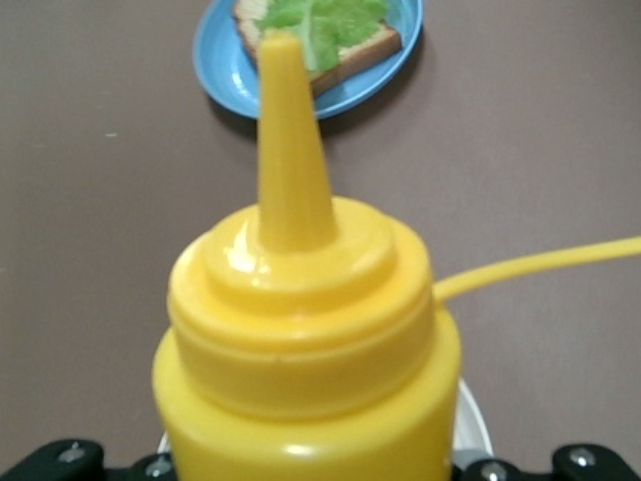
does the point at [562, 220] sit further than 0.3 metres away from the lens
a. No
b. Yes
b.
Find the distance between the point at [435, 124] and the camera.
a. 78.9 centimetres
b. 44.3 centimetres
b.
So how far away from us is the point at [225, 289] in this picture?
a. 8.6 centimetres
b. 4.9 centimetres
a.
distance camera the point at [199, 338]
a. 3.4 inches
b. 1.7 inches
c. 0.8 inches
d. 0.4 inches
a.
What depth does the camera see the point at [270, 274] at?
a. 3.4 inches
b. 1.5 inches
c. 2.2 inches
a.
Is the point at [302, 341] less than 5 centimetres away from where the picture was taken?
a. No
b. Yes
a.
